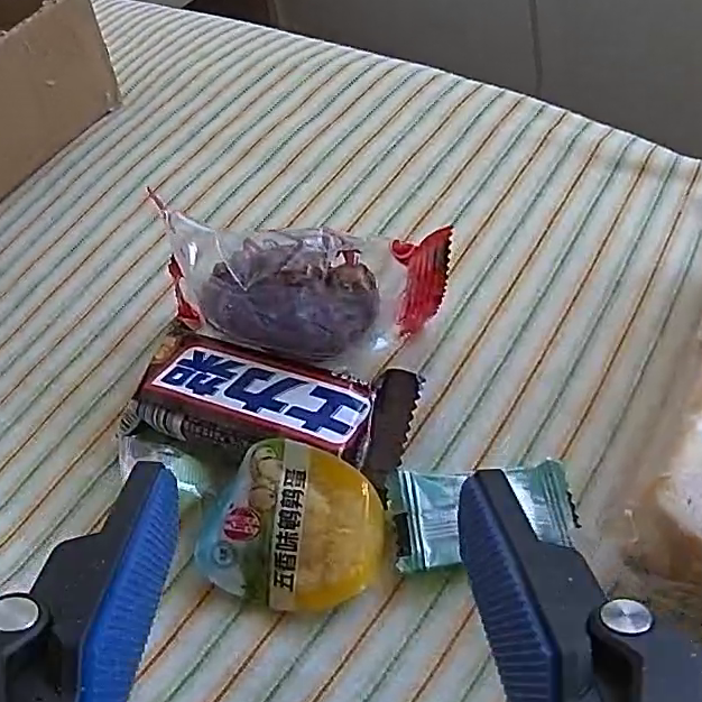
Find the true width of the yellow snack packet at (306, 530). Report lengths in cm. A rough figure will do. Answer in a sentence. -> A gripper closing on the yellow snack packet at (306, 530) needs an opening of about 4 centimetres.
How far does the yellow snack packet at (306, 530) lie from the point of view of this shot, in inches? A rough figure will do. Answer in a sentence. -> Measured from the camera, the yellow snack packet at (306, 530) is 6 inches away.
